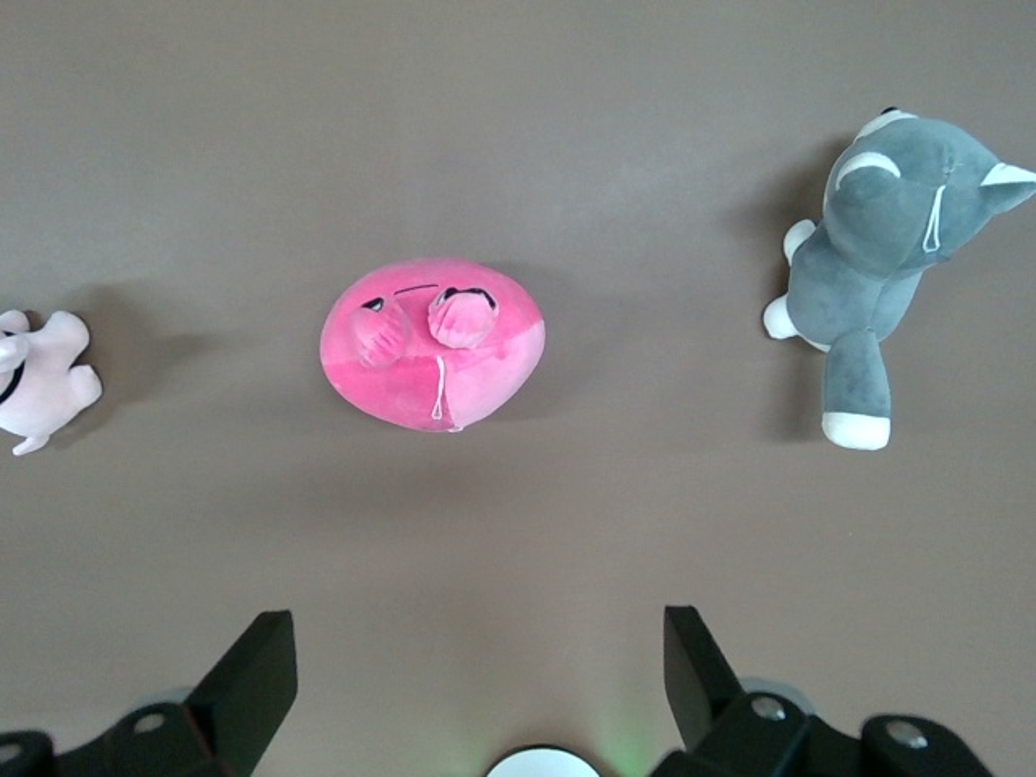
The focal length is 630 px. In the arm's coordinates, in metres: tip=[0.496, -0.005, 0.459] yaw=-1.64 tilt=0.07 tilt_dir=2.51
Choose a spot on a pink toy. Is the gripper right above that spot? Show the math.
Pink toy: at (433, 343)
Going straight down, the gripper lands at: (520, 385)
Gap right in the picture ≈ -0.063 m
Gap up in the picture ≈ 0.042 m
Picture right, in the arm's axes = (cos(yaw), sin(yaw)) = (cos(-1.64), sin(-1.64)) = (-0.069, -0.998)
Picture up, in the arm's axes = (-sin(yaw), cos(yaw)) = (0.998, -0.069)
Move = gap right × picture right + gap up × picture up = -0.063 × (-0.069, -0.998) + 0.042 × (0.998, -0.069) = (0.046, 0.060) m
New position = tip + move = (0.496, -0.005) + (0.046, 0.060) = (0.542, 0.055) m
Length of the move = √(0.046² + 0.060²) = 0.076 m
Lined up (within 0.02 m)? 0.076 ≥ 0.02, so no
